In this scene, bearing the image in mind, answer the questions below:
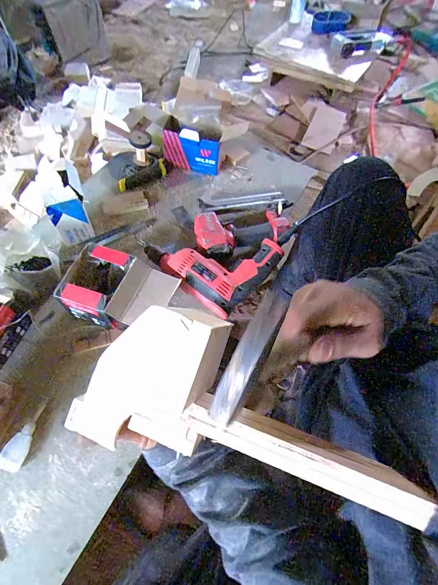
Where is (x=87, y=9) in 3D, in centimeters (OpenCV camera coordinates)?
(-57.3, -123.2, 133.9)

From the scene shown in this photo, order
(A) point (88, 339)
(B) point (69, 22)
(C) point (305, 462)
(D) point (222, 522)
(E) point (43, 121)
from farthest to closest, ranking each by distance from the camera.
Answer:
1. (B) point (69, 22)
2. (E) point (43, 121)
3. (A) point (88, 339)
4. (D) point (222, 522)
5. (C) point (305, 462)

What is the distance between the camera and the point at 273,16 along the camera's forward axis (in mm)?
1539

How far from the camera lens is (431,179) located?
2.241ft

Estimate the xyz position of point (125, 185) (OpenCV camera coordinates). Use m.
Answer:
(-0.214, -0.243, 0.702)

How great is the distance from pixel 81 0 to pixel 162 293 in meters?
1.54

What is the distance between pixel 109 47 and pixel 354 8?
104.5cm

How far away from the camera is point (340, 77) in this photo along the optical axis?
3.687 feet

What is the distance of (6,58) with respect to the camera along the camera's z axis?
1.11 meters

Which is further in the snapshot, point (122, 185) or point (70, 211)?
point (122, 185)

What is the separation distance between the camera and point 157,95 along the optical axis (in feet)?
4.33

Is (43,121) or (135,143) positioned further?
(43,121)

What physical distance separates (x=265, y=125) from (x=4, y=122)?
1021mm

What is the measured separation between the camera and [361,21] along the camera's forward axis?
1.16 meters

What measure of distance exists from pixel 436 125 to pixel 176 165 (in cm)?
109.4

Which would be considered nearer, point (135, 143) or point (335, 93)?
point (135, 143)

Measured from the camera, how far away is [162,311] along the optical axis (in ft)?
0.69

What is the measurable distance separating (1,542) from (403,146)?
153.8 cm

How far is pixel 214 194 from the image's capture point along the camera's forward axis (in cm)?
71.5

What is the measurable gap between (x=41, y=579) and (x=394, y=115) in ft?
5.29

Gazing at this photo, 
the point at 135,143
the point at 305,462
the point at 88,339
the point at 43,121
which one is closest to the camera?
the point at 305,462

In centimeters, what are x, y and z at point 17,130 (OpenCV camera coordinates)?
(-77.6, -62.5, 118.4)

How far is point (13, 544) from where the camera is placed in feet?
1.33
